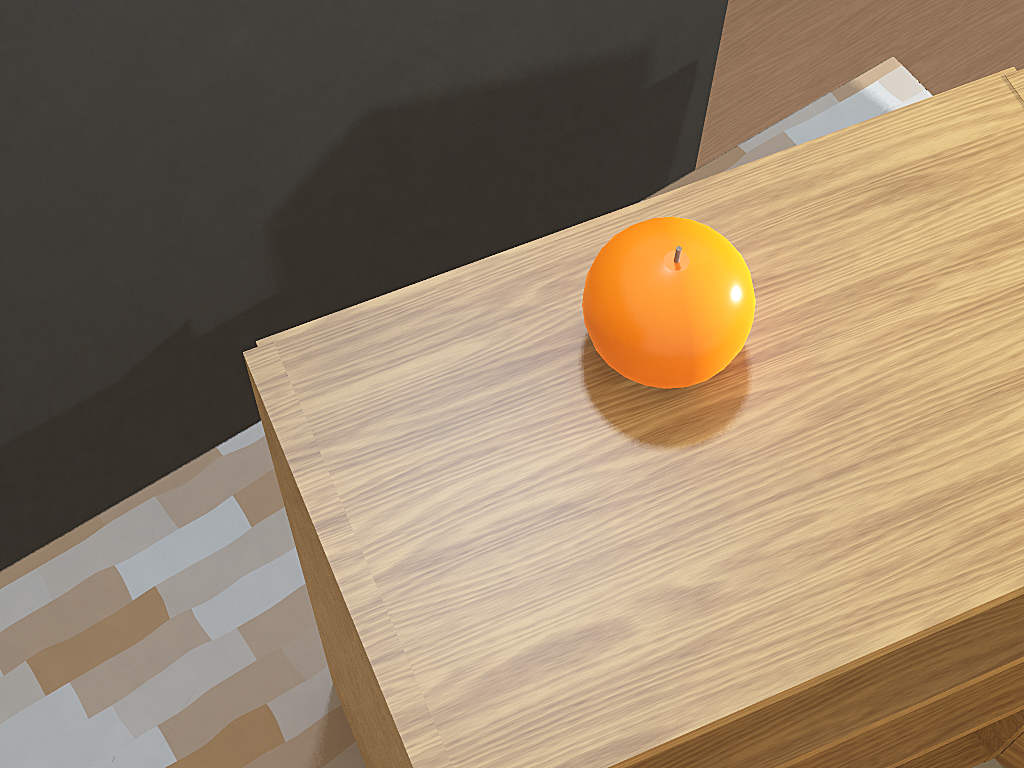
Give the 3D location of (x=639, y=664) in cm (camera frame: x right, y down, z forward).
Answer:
(5.5, 12.1, 70.5)

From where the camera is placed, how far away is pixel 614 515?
73.8cm

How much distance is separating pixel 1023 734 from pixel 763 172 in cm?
53.2

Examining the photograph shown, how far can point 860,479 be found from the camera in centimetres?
74.8

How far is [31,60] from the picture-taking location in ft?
3.940

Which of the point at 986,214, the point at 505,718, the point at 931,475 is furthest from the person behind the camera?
the point at 986,214

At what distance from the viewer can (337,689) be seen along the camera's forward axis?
3.892ft

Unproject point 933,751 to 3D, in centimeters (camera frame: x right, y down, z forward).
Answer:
(30.9, 27.0, 120.0)

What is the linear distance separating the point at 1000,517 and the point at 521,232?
1.177 meters

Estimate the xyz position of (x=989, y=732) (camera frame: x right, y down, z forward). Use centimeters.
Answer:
(34.5, 25.2, 118.2)

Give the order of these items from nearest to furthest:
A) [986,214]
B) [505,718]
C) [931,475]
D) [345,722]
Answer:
[505,718] < [931,475] < [986,214] < [345,722]

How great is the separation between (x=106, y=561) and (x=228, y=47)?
422 millimetres

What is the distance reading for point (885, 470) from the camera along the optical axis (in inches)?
29.52

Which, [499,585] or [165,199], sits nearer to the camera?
[499,585]

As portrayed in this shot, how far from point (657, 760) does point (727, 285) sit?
27.7 cm

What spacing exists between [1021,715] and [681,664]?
50.9cm

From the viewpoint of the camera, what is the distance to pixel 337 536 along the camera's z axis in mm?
730

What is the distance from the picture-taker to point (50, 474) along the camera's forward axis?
166.9 cm

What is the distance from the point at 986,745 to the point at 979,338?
51.7 centimetres

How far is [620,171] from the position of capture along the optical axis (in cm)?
190.3

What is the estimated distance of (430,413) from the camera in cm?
76.0

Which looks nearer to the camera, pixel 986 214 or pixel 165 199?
pixel 986 214

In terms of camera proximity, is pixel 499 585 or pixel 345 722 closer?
pixel 499 585
